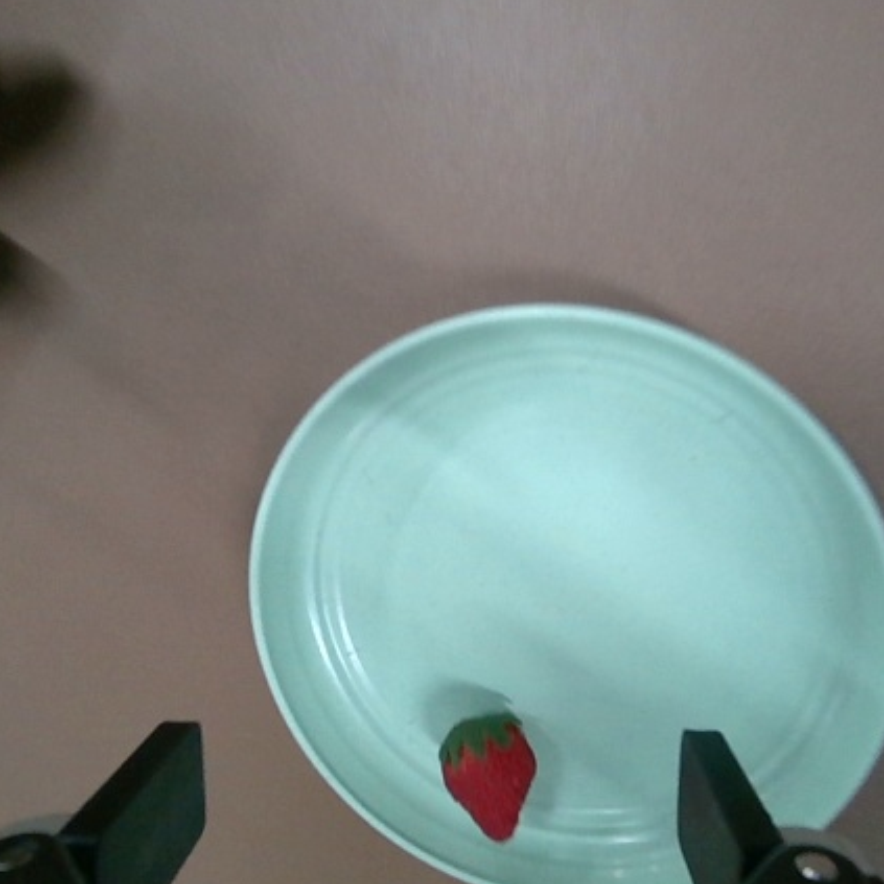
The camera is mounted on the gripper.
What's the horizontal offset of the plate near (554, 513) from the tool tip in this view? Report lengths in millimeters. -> Roughly 30 mm to the right for the plate near (554, 513).
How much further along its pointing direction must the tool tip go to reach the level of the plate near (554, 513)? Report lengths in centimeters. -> 9.7 cm.
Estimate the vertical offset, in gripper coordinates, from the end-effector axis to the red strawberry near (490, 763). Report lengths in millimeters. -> The up/down move of the end effector in its own frame that lines it up with the red strawberry near (490, 763) is 45 mm down.
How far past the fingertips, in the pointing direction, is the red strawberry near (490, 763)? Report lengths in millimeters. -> Around 101 mm to go.
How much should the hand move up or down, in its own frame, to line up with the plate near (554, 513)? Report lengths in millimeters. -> For the arm to point straight at the plate near (554, 513), its up/down shift in the gripper frame is 40 mm up.
